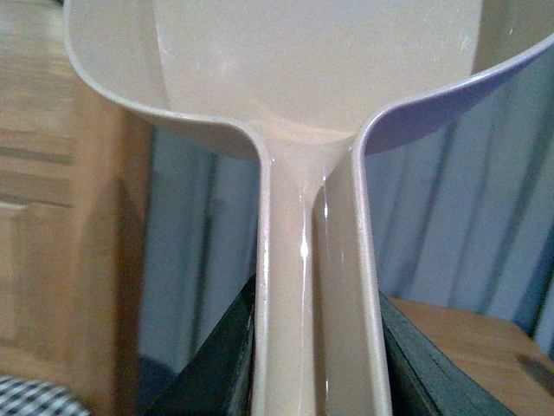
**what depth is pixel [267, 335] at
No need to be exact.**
7 centimetres

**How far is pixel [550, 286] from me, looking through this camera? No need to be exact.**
74 centimetres

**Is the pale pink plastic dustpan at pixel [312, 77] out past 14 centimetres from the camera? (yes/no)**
yes

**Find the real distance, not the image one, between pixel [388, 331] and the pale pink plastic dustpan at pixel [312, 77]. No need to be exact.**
15 centimetres

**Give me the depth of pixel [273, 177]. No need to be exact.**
9 centimetres

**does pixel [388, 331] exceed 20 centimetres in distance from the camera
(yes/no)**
no

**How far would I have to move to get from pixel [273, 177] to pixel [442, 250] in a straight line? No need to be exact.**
76 centimetres

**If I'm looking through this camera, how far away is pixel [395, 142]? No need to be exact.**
12 centimetres

